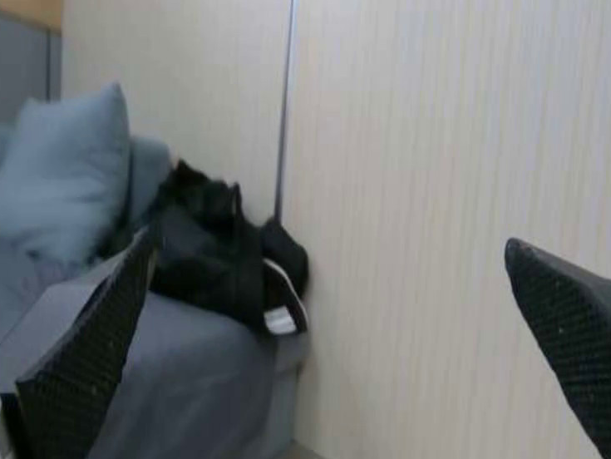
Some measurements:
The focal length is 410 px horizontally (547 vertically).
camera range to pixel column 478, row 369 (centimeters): 75
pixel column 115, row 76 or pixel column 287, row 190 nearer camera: pixel column 287, row 190
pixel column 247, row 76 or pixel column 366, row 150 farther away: pixel column 247, row 76
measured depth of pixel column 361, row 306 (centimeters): 89
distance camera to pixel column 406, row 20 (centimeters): 84
